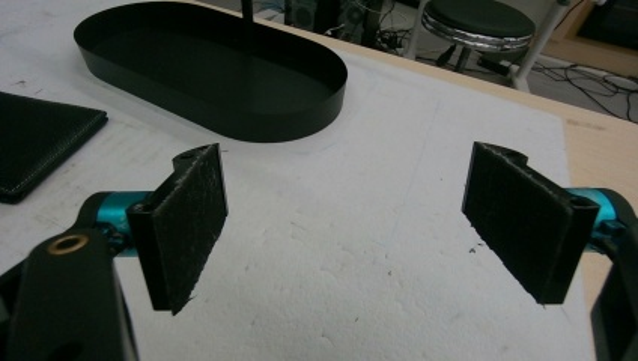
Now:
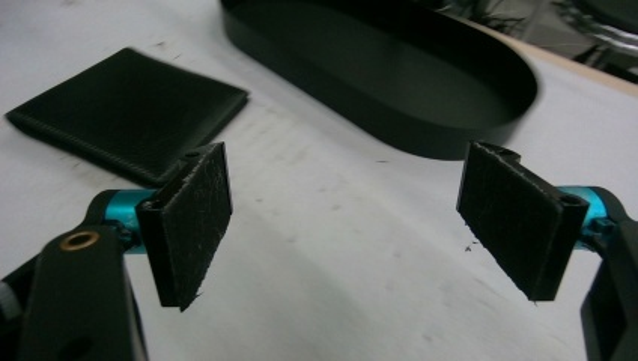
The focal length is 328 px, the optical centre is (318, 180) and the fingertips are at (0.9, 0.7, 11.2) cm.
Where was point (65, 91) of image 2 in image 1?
out of view
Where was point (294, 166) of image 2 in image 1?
[147, 165]
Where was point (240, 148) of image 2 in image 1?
[98, 158]
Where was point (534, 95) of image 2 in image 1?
[345, 80]
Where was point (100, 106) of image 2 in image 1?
out of view
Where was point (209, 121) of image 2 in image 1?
[66, 139]
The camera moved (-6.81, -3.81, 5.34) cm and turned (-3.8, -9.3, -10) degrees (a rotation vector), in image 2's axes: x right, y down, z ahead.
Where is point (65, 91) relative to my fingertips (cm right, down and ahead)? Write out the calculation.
Same point in image 1: out of view, so can't triangulate
Depth by eye ≈ 21.6 cm
Right of the camera ≈ -16.9 cm
Down from the camera ≈ -5.9 cm
From the fingertips = (right, down, depth) - fingertips = (-16.9, -5.9, 21.6) - (0.9, 0.7, 11.2) = (-17.8, -6.6, 10.4) cm
Between the fingers? no
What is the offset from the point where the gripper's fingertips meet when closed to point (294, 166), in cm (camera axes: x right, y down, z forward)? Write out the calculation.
Same point in image 1: (147, 165)
Lens distortion: small
Corrected for the turn = (147, 165) rotated by (3.8, 9.3, 10) degrees = (215, 122)
Disparity in x = 215 - 294 = -79 px
Pixels from centre = 215 - 318 = -103 px
Depth = (focal length · move right - pixels from centre · move ahead) / disparity = (328 · (-6.81) - (-103) · 5.34) / (-79) = (-2233.68 - (-550.02)) / (-79) = -1683.66 / (-79) = 21.3 cm
Right of the camera = (x - centre x) · depth / focal length = (294 - 318) · 21.3 / 328 = -1.6 cm
Down from the camera = (y - centre y) · depth / focal length = (166 - 180) · 21.3 / 328 = -0.9 cm
From the fingertips = (right, down, depth) - fingertips = (-1.6, -0.9, 21.3) - (0.9, 0.7, 11.2) = (-2.5, -1.6, 10.1) cm
Between the fingers? no
